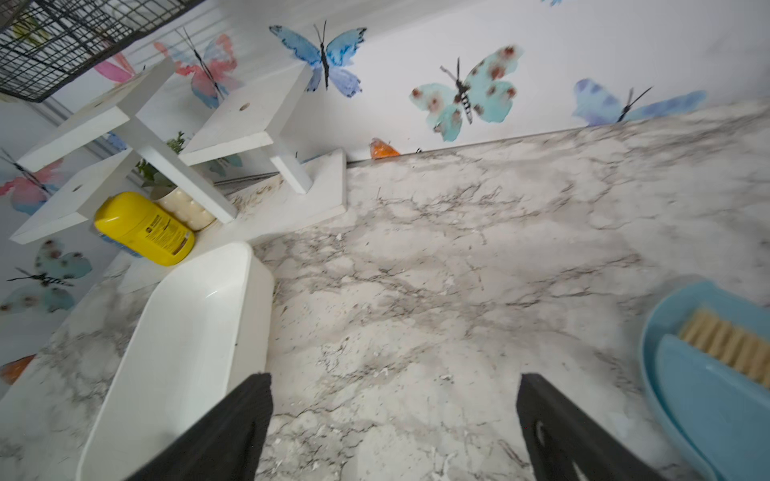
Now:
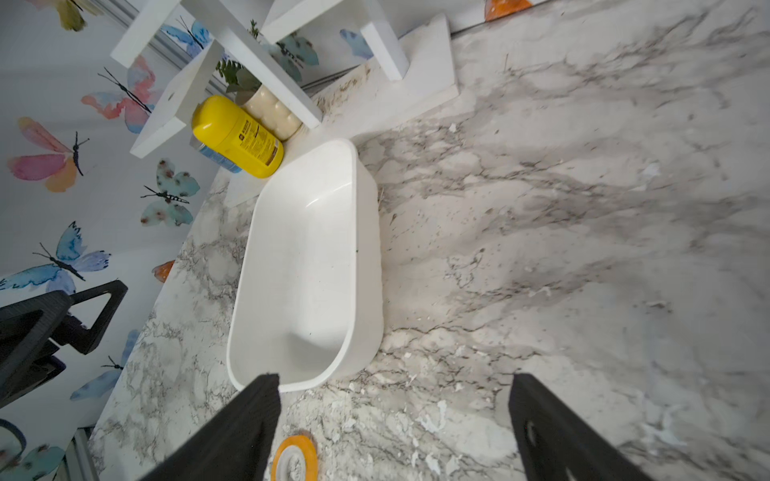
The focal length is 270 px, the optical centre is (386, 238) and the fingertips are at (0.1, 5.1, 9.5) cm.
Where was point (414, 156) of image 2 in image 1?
[308, 257]
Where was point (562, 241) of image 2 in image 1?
[398, 331]
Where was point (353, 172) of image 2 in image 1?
[245, 273]
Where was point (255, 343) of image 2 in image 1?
[119, 448]
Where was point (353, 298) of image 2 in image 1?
[224, 389]
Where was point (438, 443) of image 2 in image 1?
out of view
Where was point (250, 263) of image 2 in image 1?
[131, 357]
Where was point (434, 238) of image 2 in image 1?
[314, 329]
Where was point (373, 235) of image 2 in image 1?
[261, 327]
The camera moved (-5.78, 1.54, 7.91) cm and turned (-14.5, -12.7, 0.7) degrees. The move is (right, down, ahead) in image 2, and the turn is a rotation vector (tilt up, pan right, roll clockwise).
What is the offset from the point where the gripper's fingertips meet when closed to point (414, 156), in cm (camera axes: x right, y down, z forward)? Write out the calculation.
Match in image 1: (308, 257)
Lens distortion: small
Without the rotation = (308, 257) rotated by (14.5, 12.7, -0.7) degrees = (369, 189)
Shift in x = 369 − 414 = -45 px
Pixels from centre = 369 − 386 = -17 px
Depth = (focal length × move right − pixels from centre × move ahead) ÷ shift = (270 × (-5.78) − (-17) × 7.91) ÷ (-45) = (-1560.6 − (-134.47)) ÷ (-45) = -1426.13 ÷ (-45) = 31.7 cm
Right of the camera ≈ 3.2 cm
Down from the camera ≈ -9.0 cm
Offset = (right, down, depth) − fingertips = (3.2, -9.0, 31.7) − (0.1, 5.1, 9.5) = (3.1, -14.1, 22.2) cm
If I closed now, would that point be between the fingertips? no
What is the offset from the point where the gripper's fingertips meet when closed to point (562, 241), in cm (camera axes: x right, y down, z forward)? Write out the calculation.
Match in image 1: (398, 331)
Lens distortion: small
Without the rotation = (398, 331) rotated by (14.5, 12.7, -0.7) degrees = (458, 260)
Shift in x = 458 − 562 = -104 px
Pixels from centre = 458 − 386 = 72 px
Depth = (focal length × move right − pixels from centre × move ahead) ÷ shift = (270 × (-5.78) − 72 × 7.91) ÷ (-104) = (-1560.6 − 569.52) ÷ (-104) = -2130.12 ÷ (-104) = 20.5 cm
Right of the camera = (x − centre x) × depth ÷ focal length = (562 − 386) × 20.5 ÷ 270 = 13.4 cm
Down from the camera = (y − centre y) × depth ÷ focal length = (241 − 238) × 20.5 ÷ 270 = 0.2 cm
Offset = (right, down, depth) − fingertips = (13.4, 0.2, 20.5) − (0.1, 5.1, 9.5) = (13.3, -4.9, 11.0) cm
If I closed now, would that point be between the fingertips? no
